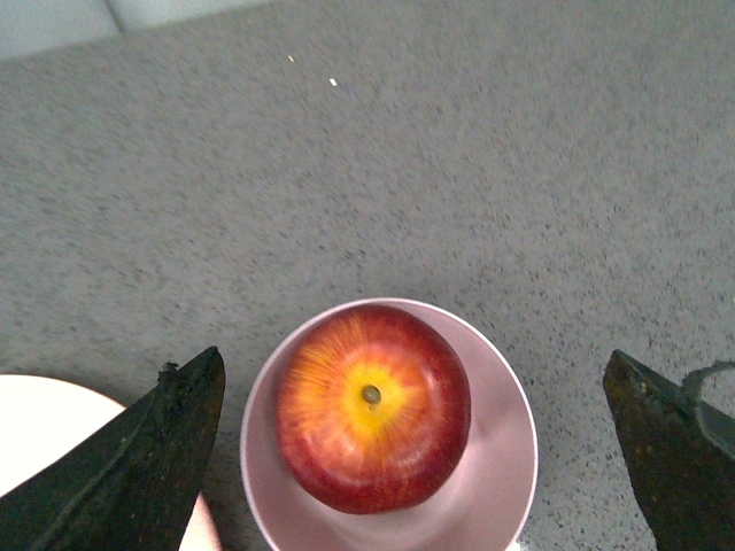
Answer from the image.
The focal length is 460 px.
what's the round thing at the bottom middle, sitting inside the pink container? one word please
apple
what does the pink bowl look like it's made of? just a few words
smooth plastic or ceramic
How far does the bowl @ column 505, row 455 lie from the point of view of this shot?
about 19.3 centimeters
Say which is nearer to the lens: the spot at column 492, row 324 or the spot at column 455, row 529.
the spot at column 455, row 529
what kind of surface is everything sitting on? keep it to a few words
a grey speckled countertop
